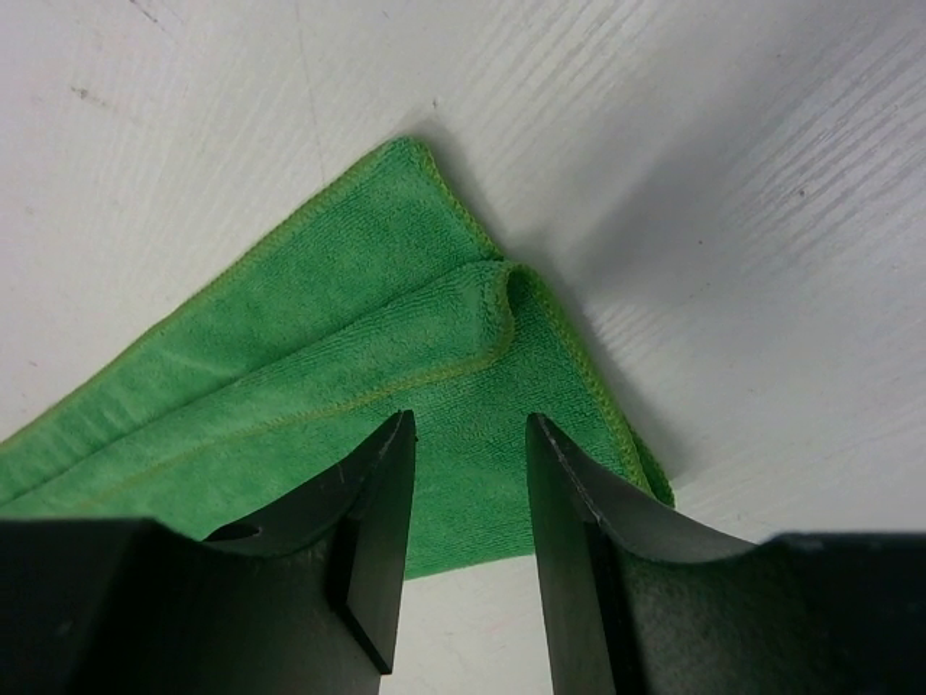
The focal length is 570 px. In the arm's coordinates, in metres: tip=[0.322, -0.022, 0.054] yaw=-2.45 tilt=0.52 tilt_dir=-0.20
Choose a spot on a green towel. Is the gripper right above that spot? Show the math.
Green towel: at (378, 304)
Spot straight below the gripper: (513, 356)
Gap right in the image ≈ -0.049 m
Gap up in the image ≈ 0.010 m
Image right, in the arm's axes = (cos(yaw), sin(yaw)) = (cos(-2.45), sin(-2.45)) = (-0.770, -0.638)
Image up, in the arm's axes = (-sin(yaw), cos(yaw)) = (0.638, -0.770)
Move = gap right × image right + gap up × image up = -0.049 × (-0.770, -0.638) + 0.010 × (0.638, -0.770) = (0.044, 0.024) m
Goal = tip + move = (0.322, -0.022) + (0.044, 0.024) = (0.366, 0.002) m
Distance to move = √(0.044² + 0.024²) = 0.050 m
Lined up (within 0.02 m)? 0.050 ≥ 0.02, so no
